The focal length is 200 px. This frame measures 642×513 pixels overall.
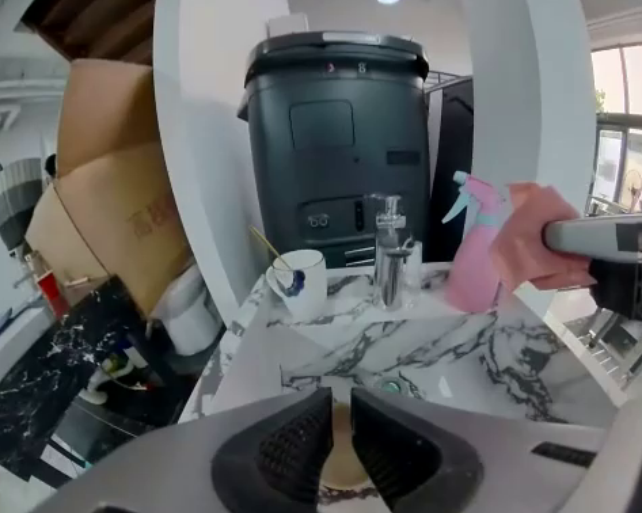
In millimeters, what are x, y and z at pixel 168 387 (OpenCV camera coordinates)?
(-553, 434, 554)

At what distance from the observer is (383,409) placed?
0.227 ft

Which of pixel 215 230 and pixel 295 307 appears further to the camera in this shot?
pixel 215 230

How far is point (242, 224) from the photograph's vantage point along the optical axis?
0.79m

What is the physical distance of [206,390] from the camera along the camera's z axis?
16.5 cm

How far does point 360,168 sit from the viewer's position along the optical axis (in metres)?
0.54

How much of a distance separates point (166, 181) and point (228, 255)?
37.3 cm

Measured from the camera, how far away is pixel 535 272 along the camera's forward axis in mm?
121

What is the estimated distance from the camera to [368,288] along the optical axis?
35.5cm

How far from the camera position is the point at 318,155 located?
52.3cm

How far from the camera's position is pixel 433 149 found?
2.567ft

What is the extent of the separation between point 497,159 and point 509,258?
16.49 inches

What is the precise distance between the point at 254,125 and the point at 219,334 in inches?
38.54

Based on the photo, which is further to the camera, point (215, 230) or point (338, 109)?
point (215, 230)

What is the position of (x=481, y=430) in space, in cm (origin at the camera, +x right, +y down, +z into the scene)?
(5.3, 5.7, 4.1)

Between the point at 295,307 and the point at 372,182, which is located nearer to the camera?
the point at 295,307

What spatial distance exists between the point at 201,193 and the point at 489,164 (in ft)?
2.55
